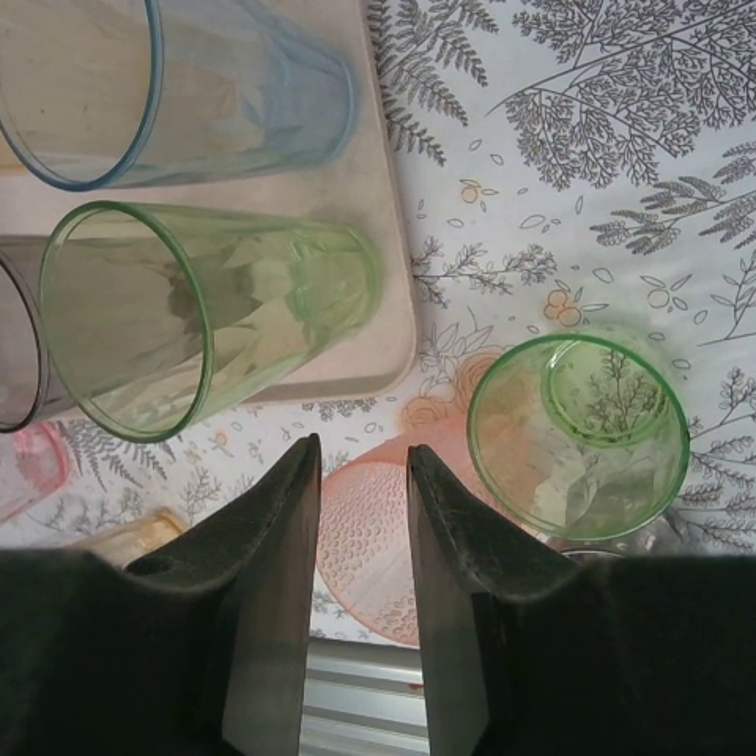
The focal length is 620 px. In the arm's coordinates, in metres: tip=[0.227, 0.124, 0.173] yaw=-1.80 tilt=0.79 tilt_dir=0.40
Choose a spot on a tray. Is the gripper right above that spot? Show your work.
Tray: at (355, 192)
Going straight down, the gripper lands at: (486, 378)
Gap right in the picture ≈ -0.098 m
Gap up in the picture ≈ 0.067 m
Picture right, in the arm's axes = (cos(yaw), sin(yaw)) = (cos(-1.80), sin(-1.80)) = (-0.227, -0.974)
Picture up, in the arm's axes = (-sin(yaw), cos(yaw)) = (0.974, -0.227)
Move = gap right × picture right + gap up × picture up = -0.098 × (-0.227, -0.974) + 0.067 × (0.974, -0.227) = (0.088, 0.080) m
Target = tip + move = (0.227, 0.124) + (0.088, 0.080) = (0.315, 0.204) m
Length of the move = √(0.088² + 0.080²) = 0.119 m
Lined up (within 0.02 m)? 0.119 ≥ 0.02, so no
